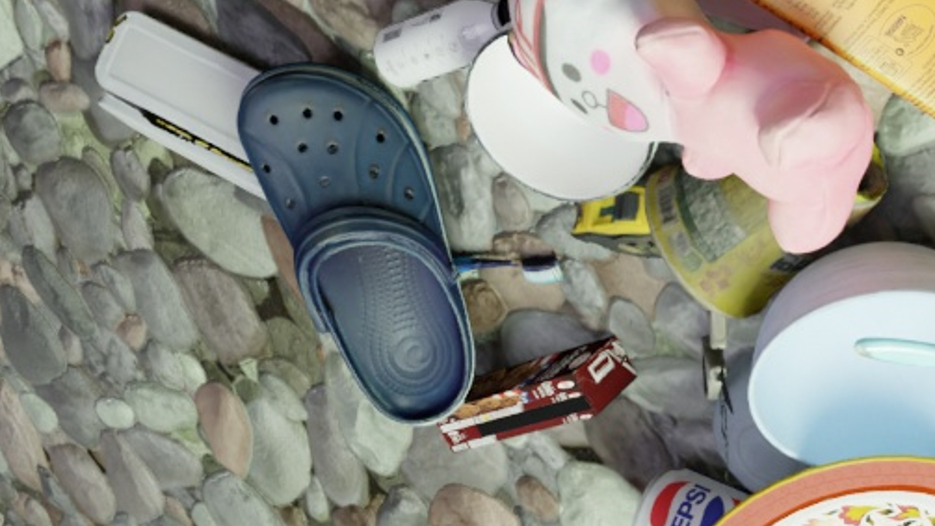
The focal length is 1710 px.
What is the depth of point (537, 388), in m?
1.118
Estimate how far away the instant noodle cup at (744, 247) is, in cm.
93.3
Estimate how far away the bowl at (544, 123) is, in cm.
97.5
